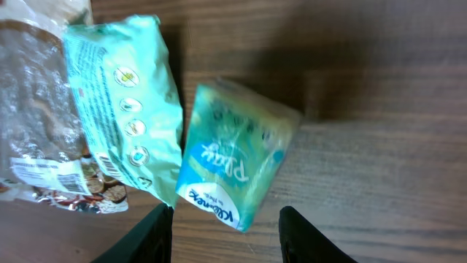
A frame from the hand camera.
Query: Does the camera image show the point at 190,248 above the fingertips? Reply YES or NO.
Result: NO
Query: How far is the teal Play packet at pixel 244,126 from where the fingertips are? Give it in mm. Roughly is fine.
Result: 40
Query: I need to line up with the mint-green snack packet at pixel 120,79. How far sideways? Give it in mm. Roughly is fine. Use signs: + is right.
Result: -56
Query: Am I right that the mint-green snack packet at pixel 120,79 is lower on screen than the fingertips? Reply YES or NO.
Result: NO
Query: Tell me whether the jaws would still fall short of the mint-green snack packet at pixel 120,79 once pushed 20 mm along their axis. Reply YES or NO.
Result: YES
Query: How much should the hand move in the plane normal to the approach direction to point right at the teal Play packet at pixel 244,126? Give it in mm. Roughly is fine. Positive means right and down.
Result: 6, -27
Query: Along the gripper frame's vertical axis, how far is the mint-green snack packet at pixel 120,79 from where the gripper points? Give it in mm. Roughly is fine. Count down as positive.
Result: -45
